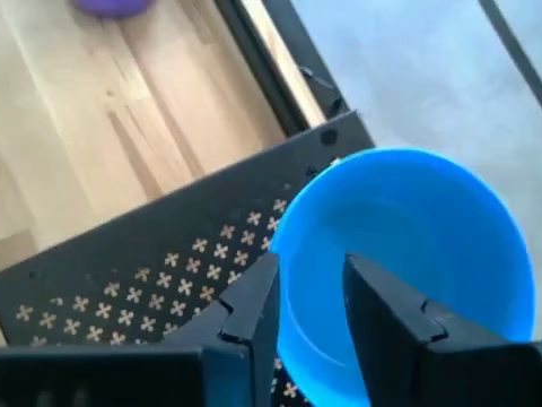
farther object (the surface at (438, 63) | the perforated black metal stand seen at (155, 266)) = The surface at (438, 63)
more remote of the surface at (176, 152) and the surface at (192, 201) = The surface at (176, 152)
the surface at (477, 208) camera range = 17.2 centimetres
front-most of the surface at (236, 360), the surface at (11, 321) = The surface at (236, 360)
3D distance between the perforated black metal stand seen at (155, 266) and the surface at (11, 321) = 7.1 centimetres
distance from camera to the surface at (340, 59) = 133.8 centimetres
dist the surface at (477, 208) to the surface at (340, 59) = 129.1 centimetres
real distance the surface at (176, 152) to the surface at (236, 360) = 31.3 centimetres
